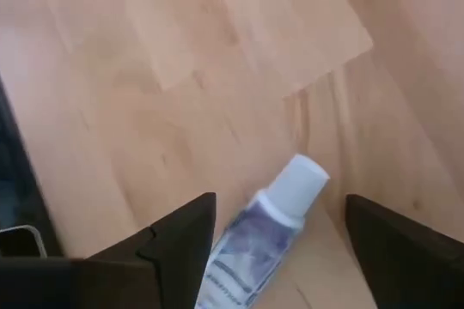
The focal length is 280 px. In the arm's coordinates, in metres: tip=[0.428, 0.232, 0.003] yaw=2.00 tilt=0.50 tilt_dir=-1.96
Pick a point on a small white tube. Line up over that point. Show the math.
Small white tube: pixel (262, 224)
Where the gripper would land: (286, 203)
Gap right in the image ≈ -0.008 m
Gap up in the image ≈ -0.007 m
Image right, in the arm's axes = (cos(yaw), sin(yaw)) = (cos(2.00), sin(2.00)) = (-0.416, 0.909)
Image up, in the arm's axes = (-sin(yaw), cos(yaw)) = (-0.909, -0.416)
Move = gap right × image right + gap up × image up = -0.008 × (-0.416, 0.909) + (-0.007) × (-0.909, -0.416) = (0.010, -0.004) m
New position = tip + move = (0.428, 0.232) + (0.010, -0.004) = (0.438, 0.228) m
Length of the move = √(0.010² + (-0.004)²) = 0.011 m
Lined up before the move (within 0.02 m)? 0.011 < 0.02, so yes
